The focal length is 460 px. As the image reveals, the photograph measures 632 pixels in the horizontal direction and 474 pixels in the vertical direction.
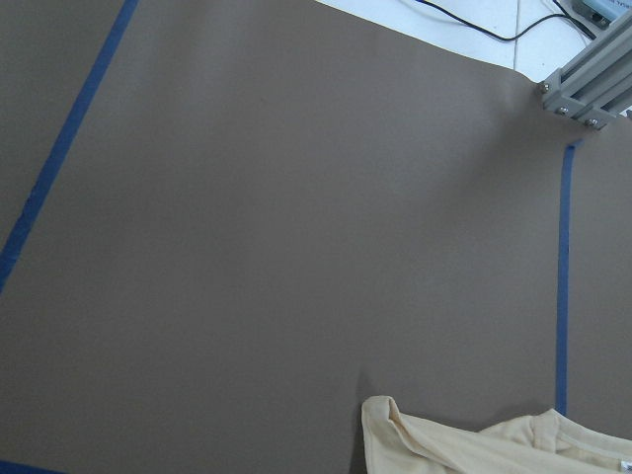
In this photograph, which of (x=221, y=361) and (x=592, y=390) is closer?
(x=221, y=361)

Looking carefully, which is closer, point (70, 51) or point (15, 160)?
point (15, 160)

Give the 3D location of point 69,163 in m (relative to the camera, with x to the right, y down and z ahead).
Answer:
(-0.168, -0.052, 0.311)

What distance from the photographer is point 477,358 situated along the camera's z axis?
1.116 ft

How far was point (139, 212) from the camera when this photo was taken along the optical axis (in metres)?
0.31

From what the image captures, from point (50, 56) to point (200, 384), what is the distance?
0.844 feet

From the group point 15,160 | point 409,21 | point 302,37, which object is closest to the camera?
point 15,160

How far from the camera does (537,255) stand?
382mm

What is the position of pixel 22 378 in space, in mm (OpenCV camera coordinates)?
(-171, 81, 266)

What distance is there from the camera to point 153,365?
11.24 inches

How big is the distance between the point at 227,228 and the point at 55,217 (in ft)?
0.36

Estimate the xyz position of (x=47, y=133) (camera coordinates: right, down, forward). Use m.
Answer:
(-0.184, -0.073, 0.314)

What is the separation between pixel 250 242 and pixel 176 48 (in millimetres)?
167

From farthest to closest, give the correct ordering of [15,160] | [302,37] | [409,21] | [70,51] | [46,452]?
[409,21], [302,37], [70,51], [15,160], [46,452]

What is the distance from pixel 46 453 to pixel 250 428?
0.377 ft

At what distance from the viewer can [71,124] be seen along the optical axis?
320mm

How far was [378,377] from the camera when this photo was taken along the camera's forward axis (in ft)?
1.04

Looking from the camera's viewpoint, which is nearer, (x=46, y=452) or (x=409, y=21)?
(x=46, y=452)

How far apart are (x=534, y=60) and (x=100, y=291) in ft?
1.95

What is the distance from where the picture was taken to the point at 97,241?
300mm

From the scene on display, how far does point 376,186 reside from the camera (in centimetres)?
36.4

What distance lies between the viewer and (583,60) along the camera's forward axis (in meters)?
0.39

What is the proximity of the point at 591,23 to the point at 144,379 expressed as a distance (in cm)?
73.8
